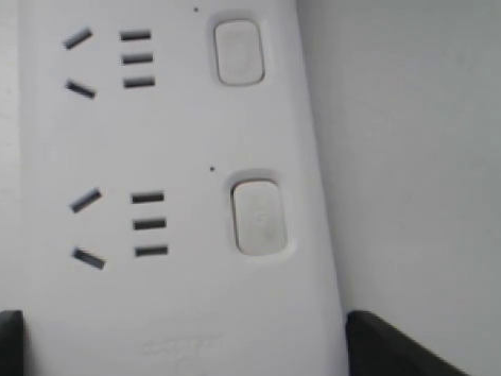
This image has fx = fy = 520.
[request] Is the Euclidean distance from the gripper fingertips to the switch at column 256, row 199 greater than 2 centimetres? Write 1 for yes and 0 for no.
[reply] 1
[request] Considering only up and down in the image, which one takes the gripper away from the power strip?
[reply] Down.
